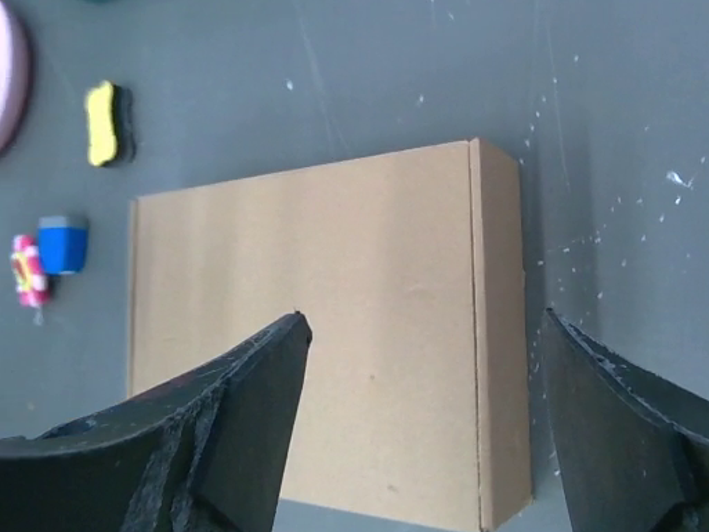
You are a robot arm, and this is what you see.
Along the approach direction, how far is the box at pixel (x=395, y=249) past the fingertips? Looks like 0.094 m.
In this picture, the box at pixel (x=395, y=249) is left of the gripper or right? Left, I think.
